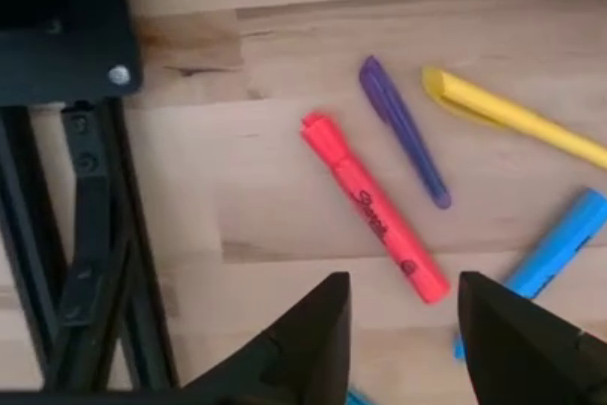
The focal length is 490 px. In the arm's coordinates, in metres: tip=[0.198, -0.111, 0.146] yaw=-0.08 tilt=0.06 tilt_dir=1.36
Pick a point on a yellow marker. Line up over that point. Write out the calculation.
Yellow marker: pixel (538, 125)
Where the gripper would land: (381, 162)
Offset right in the image ≈ 0.081 m
Offset up in the image ≈ 0.021 m
Image right, in the arm's axes = (cos(yaw), sin(yaw)) = (cos(-0.08), sin(-0.08)) = (0.997, -0.080)
Image up, in the arm's axes = (-sin(yaw), cos(yaw)) = (0.080, 0.997)
Move = offset right × image right + offset up × image up = 0.081 × (0.997, -0.080) + 0.021 × (0.080, 0.997) = (0.082, 0.014) m
Target = tip + move = (0.198, -0.111) + (0.082, 0.014) = (0.280, -0.097) m
Distance to move = √(0.082² + 0.014²) = 0.083 m
Lined up before moving (within 0.02 m)? 0.083 ≥ 0.02, so no
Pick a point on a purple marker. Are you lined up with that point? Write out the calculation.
Purple marker: pixel (402, 129)
Where the gripper would land: (381, 162)
Offset right in the image ≈ 0.011 m
Offset up in the image ≈ 0.018 m
Image right, in the arm's axes = (cos(yaw), sin(yaw)) = (cos(-0.08), sin(-0.08)) = (0.997, -0.080)
Image up, in the arm's axes = (-sin(yaw), cos(yaw)) = (0.080, 0.997)
Move = offset right × image right + offset up × image up = 0.011 × (0.997, -0.080) + 0.018 × (0.080, 0.997) = (0.012, 0.017) m
Target = tip + move = (0.198, -0.111) + (0.012, 0.017) = (0.210, -0.094) m
Distance to move = √(0.012² + 0.017²) = 0.021 m
Lined up (within 0.02 m)? 0.021 ≥ 0.02, so no
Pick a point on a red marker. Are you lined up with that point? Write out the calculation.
Red marker: pixel (372, 207)
Where the gripper would land: (381, 162)
Offset right in the image ≈ -0.005 m
Offset up in the image ≈ -0.023 m
Image right, in the arm's axes = (cos(yaw), sin(yaw)) = (cos(-0.08), sin(-0.08)) = (0.997, -0.080)
Image up, in the arm's axes = (-sin(yaw), cos(yaw)) = (0.080, 0.997)
Move = offset right × image right + offset up × image up = -0.005 × (0.997, -0.080) + (-0.023) × (0.080, 0.997) = (-0.007, -0.023) m
Target = tip + move = (0.198, -0.111) + (-0.007, -0.023) = (0.191, -0.134) m
Distance to move = √((-0.007)² + (-0.023)²) = 0.024 m
Lined up (within 0.02 m)? 0.024 ≥ 0.02, so no
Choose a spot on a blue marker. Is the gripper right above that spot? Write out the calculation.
Blue marker: pixel (549, 251)
Where the gripper would land: (381, 162)
Offset right in the image ≈ 0.089 m
Offset up in the image ≈ -0.045 m
Image right, in the arm's axes = (cos(yaw), sin(yaw)) = (cos(-0.08), sin(-0.08)) = (0.997, -0.080)
Image up, in the arm's axes = (-sin(yaw), cos(yaw)) = (0.080, 0.997)
Move = offset right × image right + offset up × image up = 0.089 × (0.997, -0.080) + (-0.045) × (0.080, 0.997) = (0.085, -0.052) m
Target = tip + move = (0.198, -0.111) + (0.085, -0.052) = (0.283, -0.163) m
Distance to move = √(0.085² + (-0.052)²) = 0.100 m
Lined up (within 0.02 m)? 0.100 ≥ 0.02, so no
